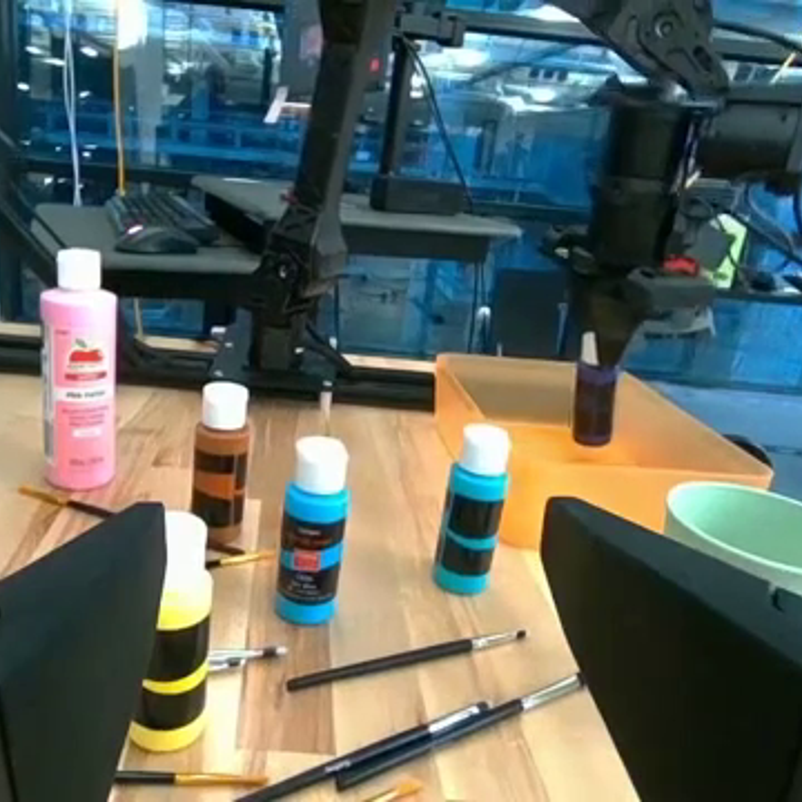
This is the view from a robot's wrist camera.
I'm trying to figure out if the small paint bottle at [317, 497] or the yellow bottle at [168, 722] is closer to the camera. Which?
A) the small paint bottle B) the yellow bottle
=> B
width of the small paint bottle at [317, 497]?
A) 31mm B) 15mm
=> A
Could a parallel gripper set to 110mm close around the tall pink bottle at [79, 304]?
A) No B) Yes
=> B
